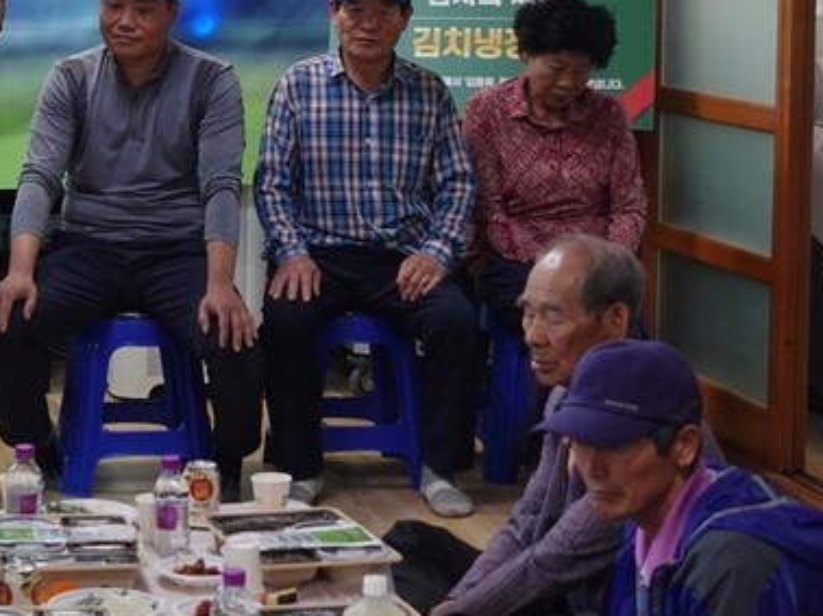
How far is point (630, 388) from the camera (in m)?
3.487
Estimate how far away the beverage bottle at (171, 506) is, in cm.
429.7
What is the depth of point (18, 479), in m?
4.278
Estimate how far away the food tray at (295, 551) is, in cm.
422.8
